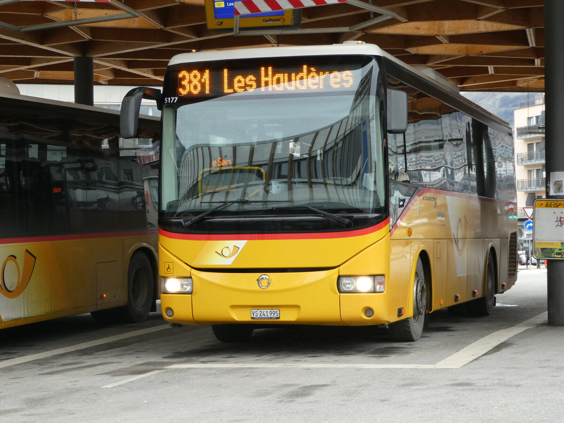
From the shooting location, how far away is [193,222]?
9.57 m

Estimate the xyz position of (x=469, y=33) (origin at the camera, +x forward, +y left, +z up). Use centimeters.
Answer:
(1994, -423, 403)

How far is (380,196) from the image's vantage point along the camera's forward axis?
9273 millimetres

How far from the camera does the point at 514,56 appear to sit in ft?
75.3

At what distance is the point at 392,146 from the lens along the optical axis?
9.80 metres

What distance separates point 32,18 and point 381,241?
1277 cm

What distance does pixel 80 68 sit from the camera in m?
21.9

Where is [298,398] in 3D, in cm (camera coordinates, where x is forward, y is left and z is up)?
(726, -13, -154)

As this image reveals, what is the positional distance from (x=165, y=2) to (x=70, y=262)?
6885 millimetres

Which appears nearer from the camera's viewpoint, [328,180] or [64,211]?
[328,180]

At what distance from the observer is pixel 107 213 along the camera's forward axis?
44.8ft

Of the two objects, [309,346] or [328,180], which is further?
[309,346]

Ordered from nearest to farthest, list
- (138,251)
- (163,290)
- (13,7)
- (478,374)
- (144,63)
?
1. (478,374)
2. (163,290)
3. (138,251)
4. (13,7)
5. (144,63)

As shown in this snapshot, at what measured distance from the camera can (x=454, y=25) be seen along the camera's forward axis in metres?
19.7

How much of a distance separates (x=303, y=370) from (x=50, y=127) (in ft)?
18.7

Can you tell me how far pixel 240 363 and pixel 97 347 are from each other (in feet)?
9.74

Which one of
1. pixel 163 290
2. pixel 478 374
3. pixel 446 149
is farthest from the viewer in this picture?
pixel 446 149

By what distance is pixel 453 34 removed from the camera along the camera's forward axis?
20.0 metres

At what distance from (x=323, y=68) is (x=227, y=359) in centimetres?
339

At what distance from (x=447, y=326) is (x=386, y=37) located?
10.4 metres

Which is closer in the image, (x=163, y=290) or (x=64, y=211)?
(x=163, y=290)

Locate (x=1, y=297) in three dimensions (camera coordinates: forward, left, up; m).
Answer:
(11.07, 3.52, -1.08)

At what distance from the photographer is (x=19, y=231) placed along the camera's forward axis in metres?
11.4
